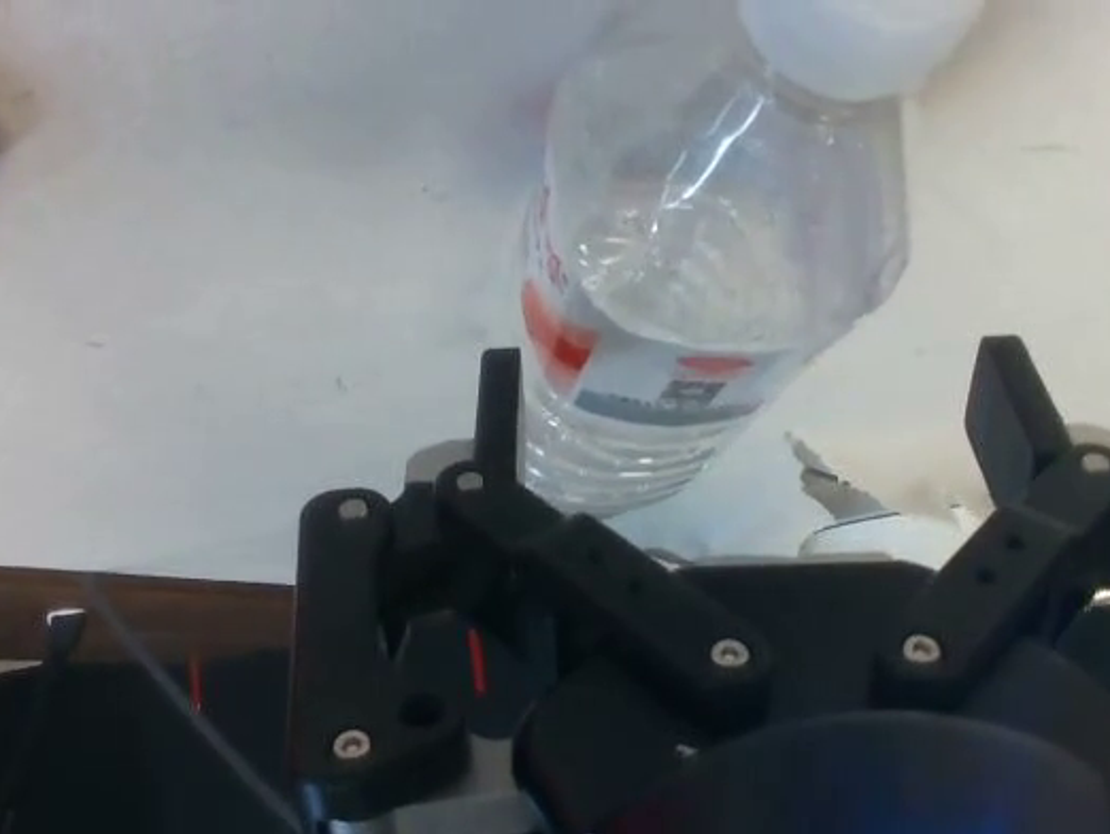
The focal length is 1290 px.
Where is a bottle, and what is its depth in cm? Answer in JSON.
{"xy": [711, 235], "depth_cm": 21.1}
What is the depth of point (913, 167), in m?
0.32
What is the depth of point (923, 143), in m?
0.30
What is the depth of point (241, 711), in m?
1.47
